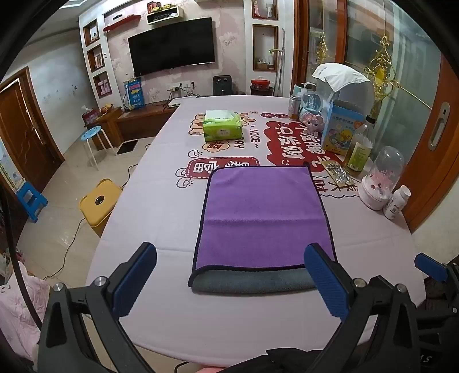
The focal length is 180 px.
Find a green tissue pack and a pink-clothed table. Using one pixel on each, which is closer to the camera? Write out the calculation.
Green tissue pack: pixel (222, 125), depth ~ 56.6 cm
Pink-clothed table: pixel (160, 217), depth ~ 40.4 cm
Compare the depths: 40.4 < 56.6
Answer: pink-clothed table
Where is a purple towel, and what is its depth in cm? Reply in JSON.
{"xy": [262, 217], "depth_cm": 38.7}
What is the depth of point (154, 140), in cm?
65.3
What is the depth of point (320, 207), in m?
0.395
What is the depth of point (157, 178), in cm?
49.7
